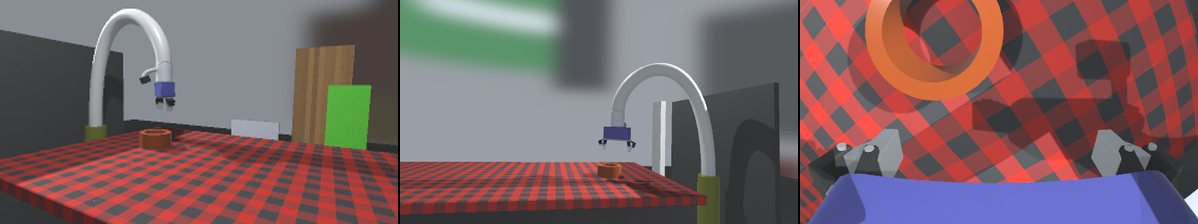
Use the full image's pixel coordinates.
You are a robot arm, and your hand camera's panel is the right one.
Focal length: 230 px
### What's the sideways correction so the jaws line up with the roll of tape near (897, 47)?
3.3 inches to the left

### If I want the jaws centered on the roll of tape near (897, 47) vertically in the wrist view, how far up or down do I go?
1.3 inches up

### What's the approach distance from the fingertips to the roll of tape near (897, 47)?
approximately 3.6 inches

